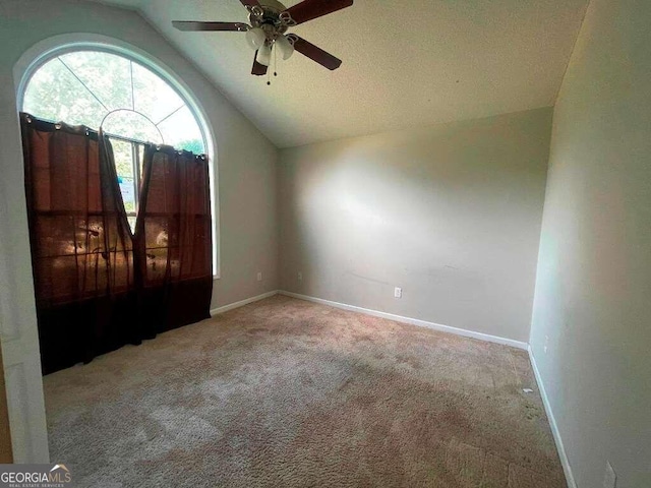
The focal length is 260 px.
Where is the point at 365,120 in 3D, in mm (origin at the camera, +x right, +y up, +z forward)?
(487, 1498, 3172)

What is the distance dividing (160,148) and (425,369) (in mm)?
3415

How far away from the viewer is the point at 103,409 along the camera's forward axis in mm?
1760

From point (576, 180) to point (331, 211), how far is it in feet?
8.78

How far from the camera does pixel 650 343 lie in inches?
30.7

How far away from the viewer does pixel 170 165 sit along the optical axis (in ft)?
9.51

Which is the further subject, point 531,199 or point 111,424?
point 531,199

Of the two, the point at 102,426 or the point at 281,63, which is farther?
the point at 281,63

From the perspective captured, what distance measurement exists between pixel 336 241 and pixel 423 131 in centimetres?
180

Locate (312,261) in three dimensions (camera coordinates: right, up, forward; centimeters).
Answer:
(-20, -28, 408)

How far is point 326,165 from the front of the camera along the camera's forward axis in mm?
3832

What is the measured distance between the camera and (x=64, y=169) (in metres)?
2.18

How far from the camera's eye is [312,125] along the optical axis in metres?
3.50

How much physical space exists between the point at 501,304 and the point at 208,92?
4206 millimetres

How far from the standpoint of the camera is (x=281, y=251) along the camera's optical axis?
173 inches

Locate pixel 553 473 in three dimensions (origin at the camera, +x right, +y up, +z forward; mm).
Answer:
(1188, -1193, 1361)

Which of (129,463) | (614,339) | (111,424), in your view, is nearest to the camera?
(614,339)

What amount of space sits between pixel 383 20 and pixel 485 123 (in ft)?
4.98

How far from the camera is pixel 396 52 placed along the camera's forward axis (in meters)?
2.22

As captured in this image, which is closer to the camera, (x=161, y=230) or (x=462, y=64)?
(x=462, y=64)

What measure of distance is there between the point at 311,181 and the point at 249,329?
2.27m

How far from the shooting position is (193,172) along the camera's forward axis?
3.10 m

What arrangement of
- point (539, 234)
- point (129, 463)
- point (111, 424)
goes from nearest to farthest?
point (129, 463)
point (111, 424)
point (539, 234)
